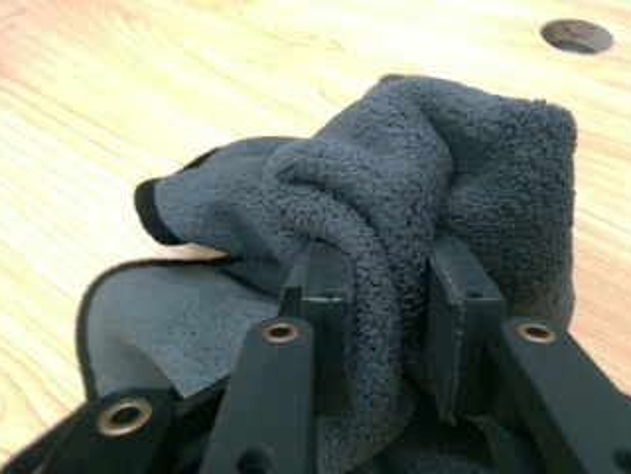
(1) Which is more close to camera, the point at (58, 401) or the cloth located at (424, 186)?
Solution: That would be the cloth located at (424, 186).
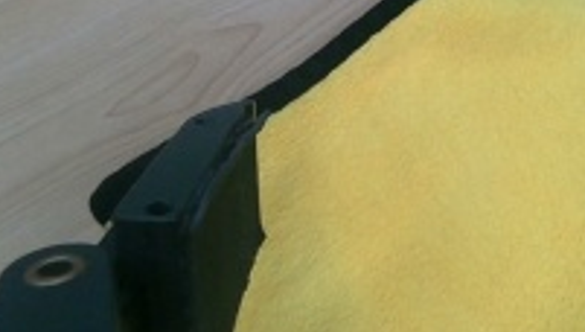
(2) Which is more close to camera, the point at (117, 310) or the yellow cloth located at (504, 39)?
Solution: That would be the point at (117, 310).
